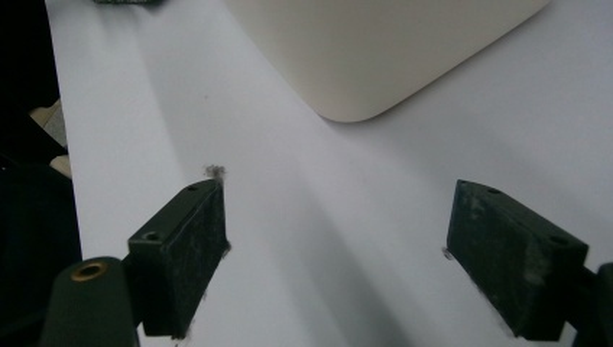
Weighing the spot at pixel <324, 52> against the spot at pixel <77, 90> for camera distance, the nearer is the spot at pixel <324, 52>.
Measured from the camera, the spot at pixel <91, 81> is 30.1 cm away.
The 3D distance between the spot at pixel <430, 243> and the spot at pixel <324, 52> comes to 14.9 cm.
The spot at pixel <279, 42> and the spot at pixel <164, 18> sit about 15.5 cm from each other.
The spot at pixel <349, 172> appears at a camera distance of 17.1 cm.
